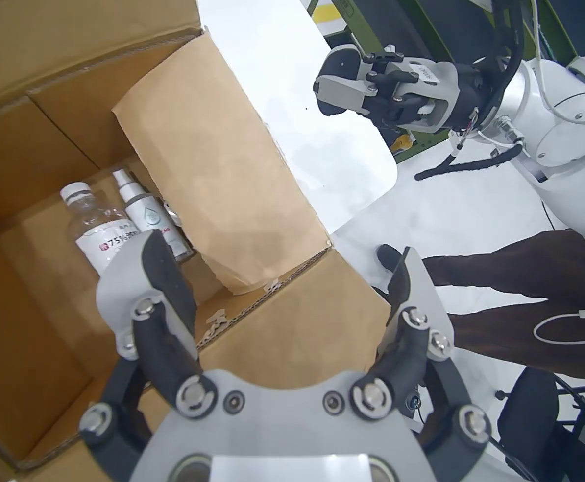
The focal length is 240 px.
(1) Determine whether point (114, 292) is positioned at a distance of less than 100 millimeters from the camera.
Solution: Yes.
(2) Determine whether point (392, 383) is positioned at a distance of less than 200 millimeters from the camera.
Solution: Yes.
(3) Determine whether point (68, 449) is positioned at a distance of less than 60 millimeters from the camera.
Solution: No.
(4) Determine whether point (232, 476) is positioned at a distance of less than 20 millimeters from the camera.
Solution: No.
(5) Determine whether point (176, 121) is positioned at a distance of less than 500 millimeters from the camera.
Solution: Yes.
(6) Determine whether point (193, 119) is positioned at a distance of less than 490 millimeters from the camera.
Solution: Yes.
